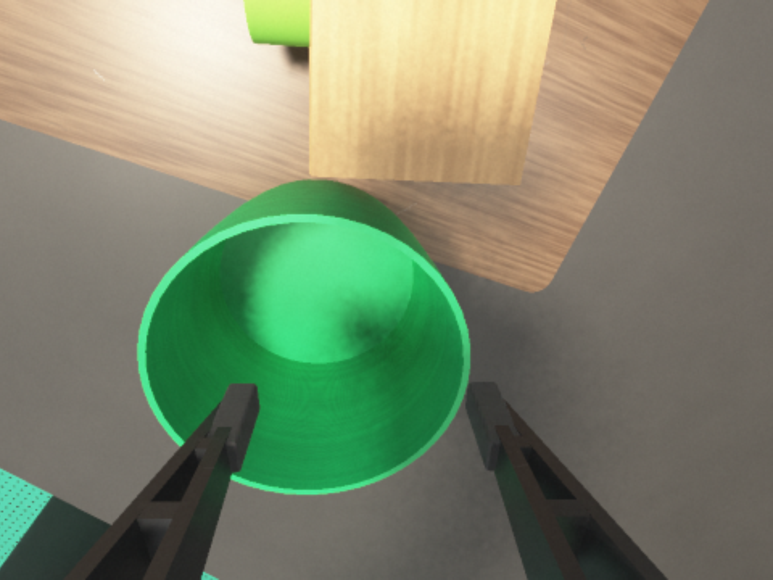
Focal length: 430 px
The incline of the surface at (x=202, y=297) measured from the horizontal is 87 deg.
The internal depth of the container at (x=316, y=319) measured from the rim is 8 cm.
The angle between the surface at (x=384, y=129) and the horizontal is 0 deg.
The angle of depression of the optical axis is 66 deg.
